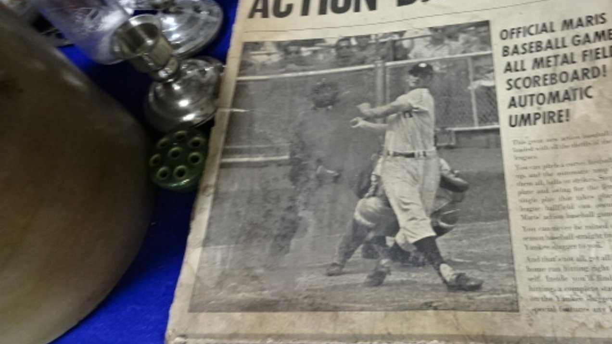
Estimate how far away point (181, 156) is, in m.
0.47
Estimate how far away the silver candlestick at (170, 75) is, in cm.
49.1
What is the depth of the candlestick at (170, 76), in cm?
49.1
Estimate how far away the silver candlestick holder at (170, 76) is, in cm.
49.1
